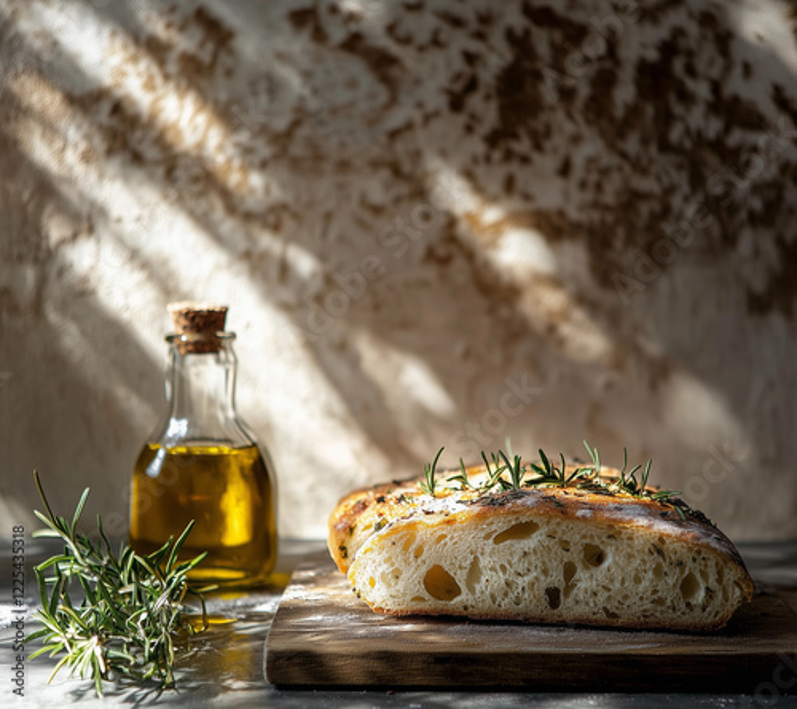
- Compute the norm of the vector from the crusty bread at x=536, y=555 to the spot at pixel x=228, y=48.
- 429 millimeters
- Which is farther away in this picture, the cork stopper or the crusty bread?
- the cork stopper
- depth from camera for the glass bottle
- 794 millimeters
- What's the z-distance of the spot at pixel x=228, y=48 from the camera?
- 926 millimeters
